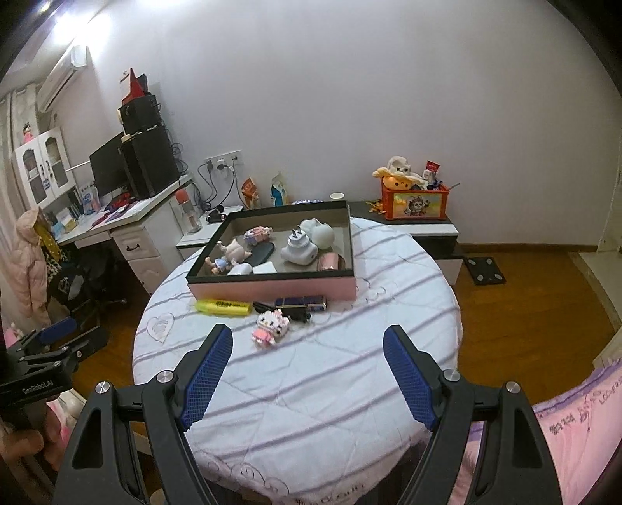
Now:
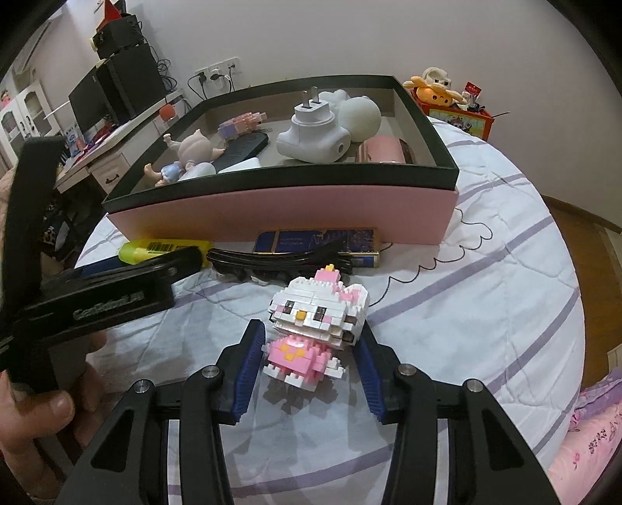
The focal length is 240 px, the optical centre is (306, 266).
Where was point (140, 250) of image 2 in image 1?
[211, 305]
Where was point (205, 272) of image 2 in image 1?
[252, 316]
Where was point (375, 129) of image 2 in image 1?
[331, 242]
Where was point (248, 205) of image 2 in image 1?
[271, 286]
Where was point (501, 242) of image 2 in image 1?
[389, 294]
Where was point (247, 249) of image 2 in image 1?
[271, 304]
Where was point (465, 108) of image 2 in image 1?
[424, 187]
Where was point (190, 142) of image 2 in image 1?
[232, 248]
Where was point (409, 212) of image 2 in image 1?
[336, 287]
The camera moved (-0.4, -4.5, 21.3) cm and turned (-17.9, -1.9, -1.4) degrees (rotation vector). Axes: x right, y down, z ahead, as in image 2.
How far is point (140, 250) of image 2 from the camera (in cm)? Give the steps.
In image 1: (211, 305)
Lens distortion: too large to triangulate
Depth ≈ 17.1 cm
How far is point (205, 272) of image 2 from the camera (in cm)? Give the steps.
In image 1: (252, 316)
Lens distortion: too large to triangulate
Depth ≈ 16.4 cm
